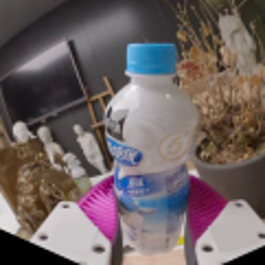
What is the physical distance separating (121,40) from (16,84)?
182.1 centimetres

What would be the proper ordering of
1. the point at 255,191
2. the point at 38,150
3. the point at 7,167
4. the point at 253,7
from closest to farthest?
the point at 255,191
the point at 7,167
the point at 38,150
the point at 253,7

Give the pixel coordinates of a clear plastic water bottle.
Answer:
(150, 147)

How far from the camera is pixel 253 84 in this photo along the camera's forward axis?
303 millimetres

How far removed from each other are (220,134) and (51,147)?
2617 mm

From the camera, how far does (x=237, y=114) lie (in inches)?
13.37

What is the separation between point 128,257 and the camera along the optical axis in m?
0.430

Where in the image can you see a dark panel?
[42, 84]

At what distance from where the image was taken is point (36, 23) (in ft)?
7.786

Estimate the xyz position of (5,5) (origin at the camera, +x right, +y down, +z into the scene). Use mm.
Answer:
(-1654, -1438, 1539)

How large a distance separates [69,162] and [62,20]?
2414 millimetres

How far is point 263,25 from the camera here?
2087 mm

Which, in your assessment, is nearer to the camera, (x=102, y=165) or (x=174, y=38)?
(x=174, y=38)

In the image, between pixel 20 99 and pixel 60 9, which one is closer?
pixel 60 9

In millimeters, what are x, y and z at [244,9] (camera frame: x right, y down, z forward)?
(1675, -1806, 2076)

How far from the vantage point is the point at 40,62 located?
243.2 cm

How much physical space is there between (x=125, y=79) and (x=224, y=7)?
5.676 ft

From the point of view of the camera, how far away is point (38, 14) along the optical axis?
7.290ft

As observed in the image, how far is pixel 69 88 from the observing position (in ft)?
8.132
